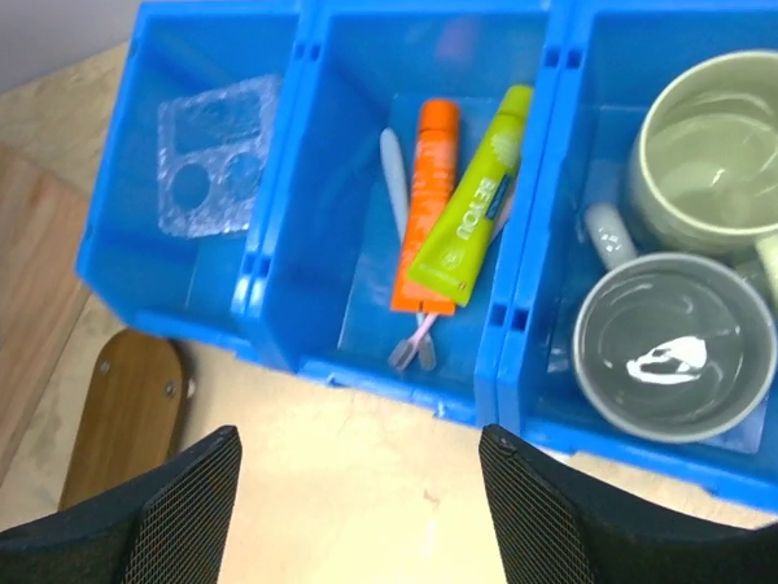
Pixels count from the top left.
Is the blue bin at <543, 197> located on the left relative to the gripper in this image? No.
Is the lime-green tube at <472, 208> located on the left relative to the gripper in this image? No.
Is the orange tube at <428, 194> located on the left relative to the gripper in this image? No.
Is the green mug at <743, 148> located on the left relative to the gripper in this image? No.
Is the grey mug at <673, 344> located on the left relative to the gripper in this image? No.
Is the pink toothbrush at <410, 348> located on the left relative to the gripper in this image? No.
